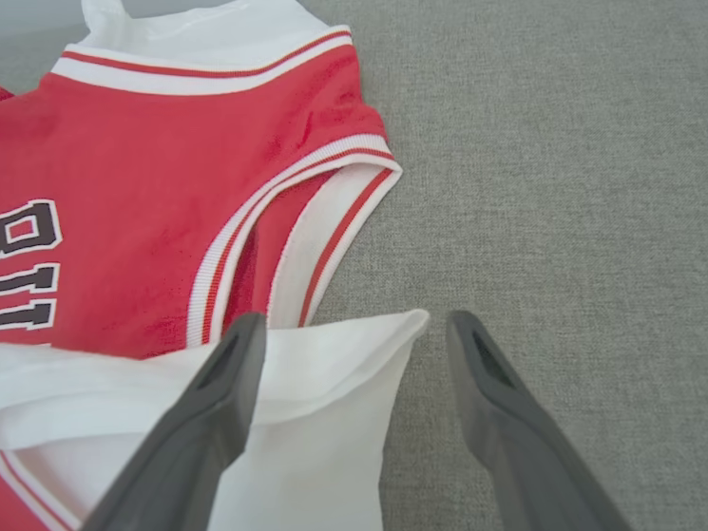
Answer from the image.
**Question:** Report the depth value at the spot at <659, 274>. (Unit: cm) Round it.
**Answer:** 15 cm or so.

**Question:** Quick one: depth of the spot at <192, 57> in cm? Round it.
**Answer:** Its depth is about 23 cm.

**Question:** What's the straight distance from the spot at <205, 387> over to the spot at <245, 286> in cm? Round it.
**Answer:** Close to 8 cm.

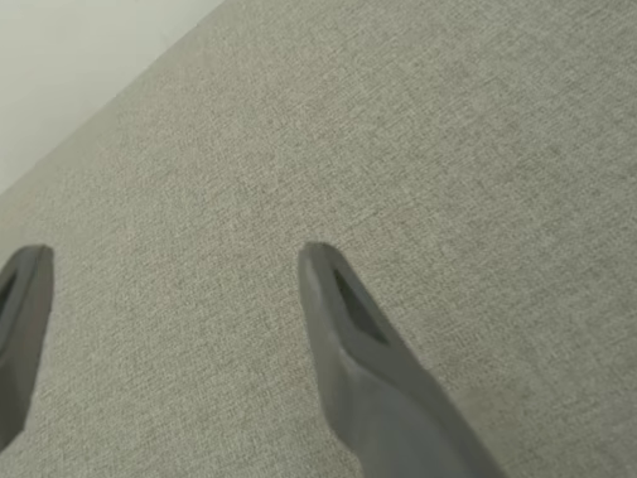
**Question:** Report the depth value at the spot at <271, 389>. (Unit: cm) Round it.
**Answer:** 19 cm or so.

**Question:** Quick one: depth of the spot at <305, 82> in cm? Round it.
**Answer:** Its depth is about 26 cm.

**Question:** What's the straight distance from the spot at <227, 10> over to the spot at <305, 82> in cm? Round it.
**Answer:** Close to 13 cm.

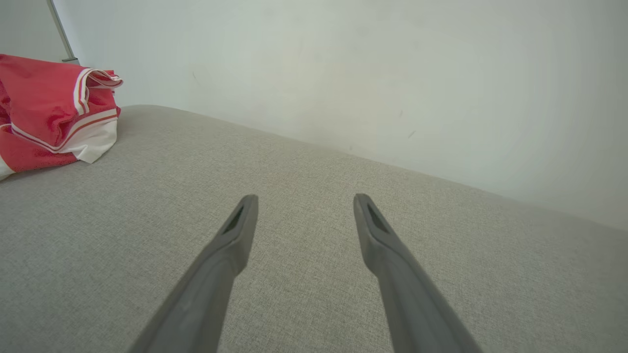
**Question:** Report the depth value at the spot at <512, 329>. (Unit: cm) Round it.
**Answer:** 17 cm or so.

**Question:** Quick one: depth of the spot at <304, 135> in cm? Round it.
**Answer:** Its depth is about 59 cm.

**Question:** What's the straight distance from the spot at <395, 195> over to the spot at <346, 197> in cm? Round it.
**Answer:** Close to 6 cm.

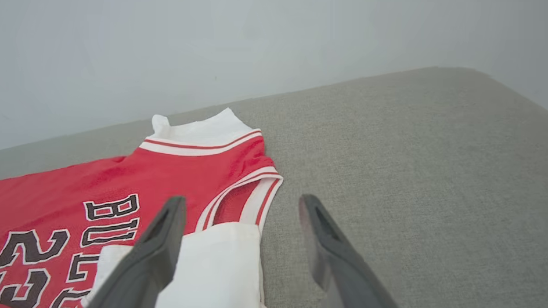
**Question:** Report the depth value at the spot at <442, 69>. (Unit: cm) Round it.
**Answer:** 46 cm or so.

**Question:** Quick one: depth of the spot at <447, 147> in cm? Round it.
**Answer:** Its depth is about 29 cm.

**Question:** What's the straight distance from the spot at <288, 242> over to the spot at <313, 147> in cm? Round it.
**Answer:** Close to 12 cm.

